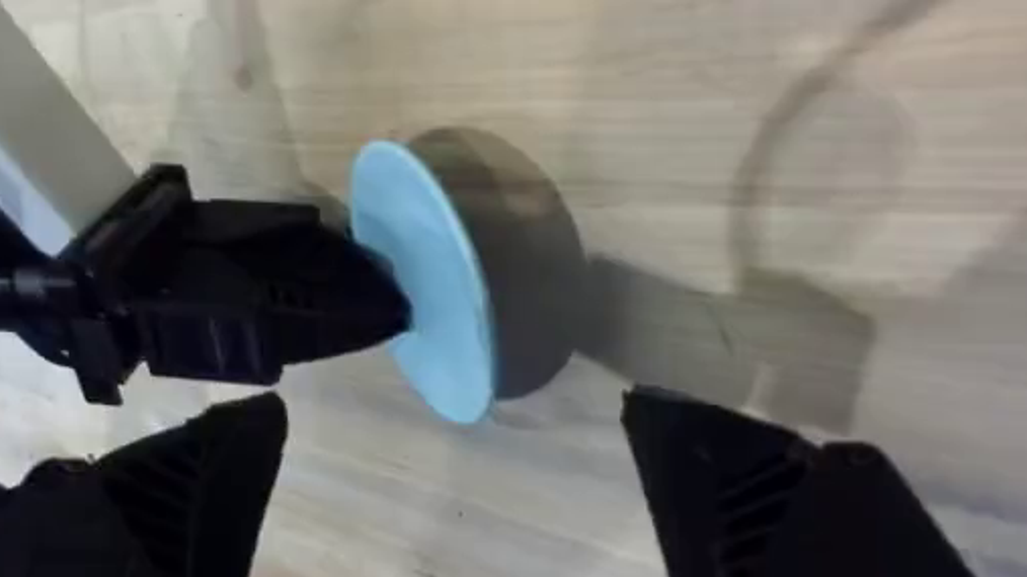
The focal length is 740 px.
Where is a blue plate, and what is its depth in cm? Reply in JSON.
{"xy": [408, 225], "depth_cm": 29.0}
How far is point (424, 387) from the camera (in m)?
0.328
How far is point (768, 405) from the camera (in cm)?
25.0
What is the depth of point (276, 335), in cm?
28.4
